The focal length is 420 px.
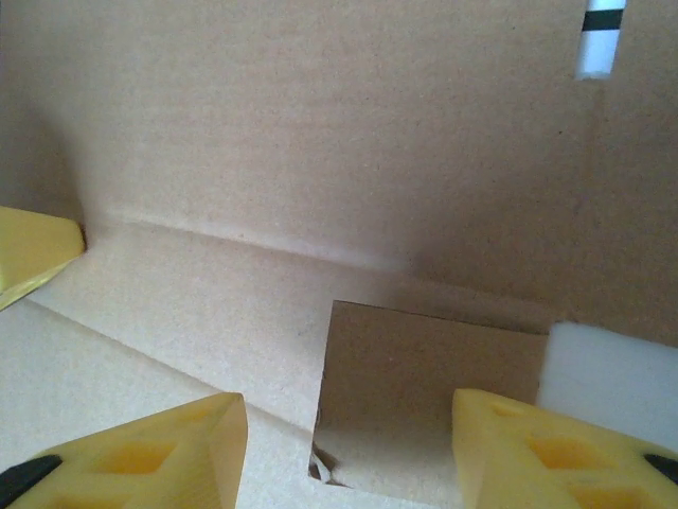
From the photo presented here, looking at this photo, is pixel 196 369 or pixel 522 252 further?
pixel 196 369

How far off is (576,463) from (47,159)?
0.787ft

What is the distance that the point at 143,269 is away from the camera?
0.167 metres

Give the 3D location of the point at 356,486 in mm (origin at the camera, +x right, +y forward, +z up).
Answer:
(4, 95, -52)

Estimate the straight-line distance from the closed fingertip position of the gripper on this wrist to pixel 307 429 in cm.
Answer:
4.2

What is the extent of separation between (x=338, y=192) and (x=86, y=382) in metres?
0.156

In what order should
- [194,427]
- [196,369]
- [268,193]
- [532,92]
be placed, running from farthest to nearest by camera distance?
[196,369] → [268,193] → [532,92] → [194,427]

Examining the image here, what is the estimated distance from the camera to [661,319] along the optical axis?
8.3 cm

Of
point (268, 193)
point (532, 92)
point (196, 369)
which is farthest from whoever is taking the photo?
point (196, 369)

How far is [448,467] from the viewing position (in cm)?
8.9

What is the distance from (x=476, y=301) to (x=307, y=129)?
0.225ft

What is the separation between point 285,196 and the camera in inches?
5.10

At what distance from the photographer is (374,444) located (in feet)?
0.304

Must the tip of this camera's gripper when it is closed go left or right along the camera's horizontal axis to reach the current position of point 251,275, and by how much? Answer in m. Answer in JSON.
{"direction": "left", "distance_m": 0.031}

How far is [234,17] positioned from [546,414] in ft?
0.472

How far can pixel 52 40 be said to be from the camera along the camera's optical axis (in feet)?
0.642

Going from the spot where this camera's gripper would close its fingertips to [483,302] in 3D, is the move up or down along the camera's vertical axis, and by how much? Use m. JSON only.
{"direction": "up", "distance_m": 0.024}

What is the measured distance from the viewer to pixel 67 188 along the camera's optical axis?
0.194 metres

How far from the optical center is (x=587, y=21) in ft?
0.287

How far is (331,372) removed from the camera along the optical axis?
0.097 meters

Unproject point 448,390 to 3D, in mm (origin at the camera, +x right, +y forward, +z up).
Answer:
(24, 90, -28)

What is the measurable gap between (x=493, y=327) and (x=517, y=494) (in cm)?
4.5

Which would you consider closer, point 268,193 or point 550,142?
point 550,142

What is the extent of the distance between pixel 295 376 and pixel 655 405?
9.1 cm

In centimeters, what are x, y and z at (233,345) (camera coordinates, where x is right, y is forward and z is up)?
(-3.6, 14.3, -2.9)

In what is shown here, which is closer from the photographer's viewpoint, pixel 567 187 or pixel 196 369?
pixel 567 187

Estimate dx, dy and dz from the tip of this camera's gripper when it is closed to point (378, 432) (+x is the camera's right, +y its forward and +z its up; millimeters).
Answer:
(7, 0, -4)
